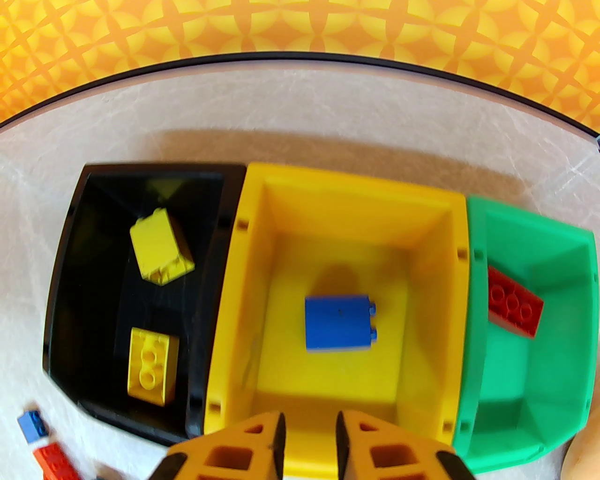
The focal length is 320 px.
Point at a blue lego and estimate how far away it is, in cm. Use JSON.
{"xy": [338, 322], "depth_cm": 18.2}
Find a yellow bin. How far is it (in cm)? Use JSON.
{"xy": [313, 232], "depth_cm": 22.1}
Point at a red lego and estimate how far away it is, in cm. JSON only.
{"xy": [515, 309], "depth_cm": 19.1}
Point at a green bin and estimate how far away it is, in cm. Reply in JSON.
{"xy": [526, 392], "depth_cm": 19.0}
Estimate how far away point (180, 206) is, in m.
0.20
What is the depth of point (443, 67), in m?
0.28
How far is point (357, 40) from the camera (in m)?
0.26
